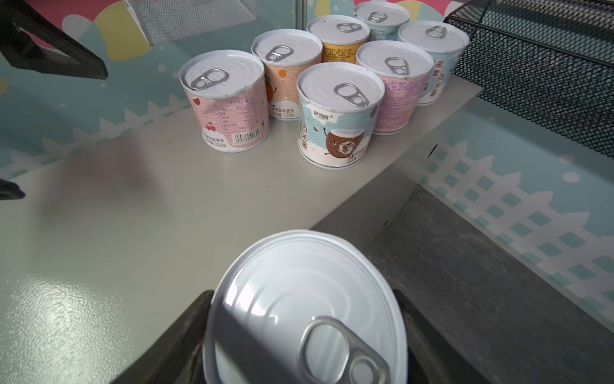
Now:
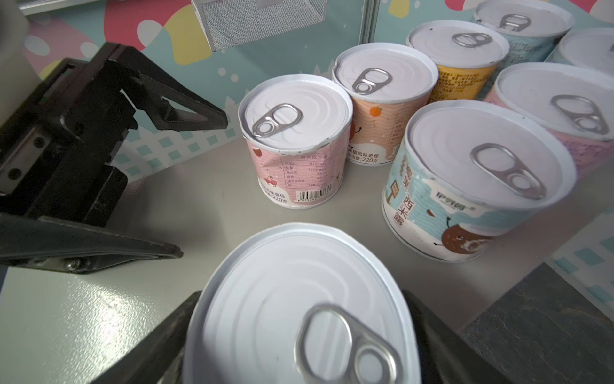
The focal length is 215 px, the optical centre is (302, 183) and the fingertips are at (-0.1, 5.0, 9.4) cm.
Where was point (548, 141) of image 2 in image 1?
[376, 80]
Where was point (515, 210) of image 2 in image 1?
[351, 112]
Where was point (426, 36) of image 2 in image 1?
[320, 25]
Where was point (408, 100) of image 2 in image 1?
[301, 63]
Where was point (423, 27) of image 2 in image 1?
[319, 19]
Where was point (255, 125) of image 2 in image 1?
[193, 82]
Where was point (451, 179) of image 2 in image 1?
[319, 101]
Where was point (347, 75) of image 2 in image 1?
[262, 51]
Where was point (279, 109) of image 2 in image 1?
[210, 72]
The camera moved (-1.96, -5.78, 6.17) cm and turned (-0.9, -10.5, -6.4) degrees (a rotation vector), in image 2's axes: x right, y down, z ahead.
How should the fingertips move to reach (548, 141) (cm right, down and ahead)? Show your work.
In image 1: (376, 80)
Lens distortion: small
Corrected for the turn = (376, 80) rotated by (0.9, 10.5, 6.4) degrees = (437, 78)
Parallax in x = 437 - 548 = -111 px
Pixels from centre = 437 - 302 = 135 px
Depth = (focal length × move right - pixels from centre × move ahead) / parallax = (215 × (-1.96) - 135 × 6.17) / (-111) = (-421.4 - 832.95) / (-111) = -1254.35 / (-111) = 11.3 cm
Right of the camera = (x - centre x) × depth / focal length = (548 - 302) × 11.3 / 215 = 12.9 cm
Down from the camera = (y - centre y) × depth / focal length = (141 - 183) × 11.3 / 215 = -2.2 cm
From the fingertips = (right, down, depth) - fingertips = (12.9, -2.2, 11.3) - (-0.1, 5.0, 9.4) = (13.0, -7.2, 1.9) cm
Would closing now pinch that exact spot? no
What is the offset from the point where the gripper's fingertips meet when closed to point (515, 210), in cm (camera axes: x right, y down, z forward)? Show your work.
In image 1: (351, 112)
Lens distortion: small
Corrected for the turn = (351, 112) rotated by (0.9, 10.5, 6.4) degrees = (404, 112)
Parallax in x = 404 - 515 = -111 px
Pixels from centre = 404 - 302 = 102 px
Depth = (focal length × move right - pixels from centre × move ahead) / parallax = (215 × (-1.96) - 102 × 6.17) / (-111) = (-421.4 - 629.34) / (-111) = -1050.74 / (-111) = 9.5 cm
Right of the camera = (x - centre x) × depth / focal length = (515 - 302) × 9.5 / 215 = 9.4 cm
Down from the camera = (y - centre y) × depth / focal length = (210 - 183) × 9.5 / 215 = 1.2 cm
From the fingertips = (right, down, depth) - fingertips = (9.4, 1.2, 9.5) - (-0.1, 5.0, 9.4) = (9.5, -3.8, 0.1) cm
Would closing now pinch that exact spot? no
